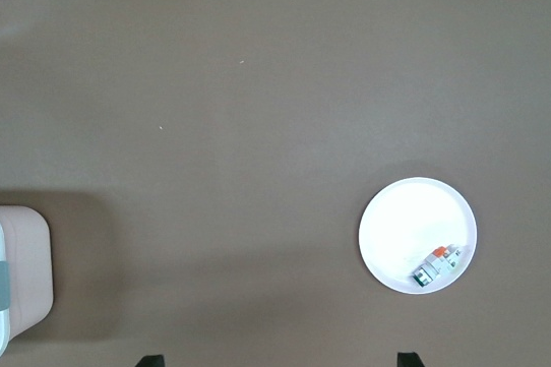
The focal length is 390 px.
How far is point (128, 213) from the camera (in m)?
0.648
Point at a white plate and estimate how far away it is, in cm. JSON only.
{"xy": [417, 216], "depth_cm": 62.7}
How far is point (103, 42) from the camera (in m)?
0.629
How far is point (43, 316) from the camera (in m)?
0.627
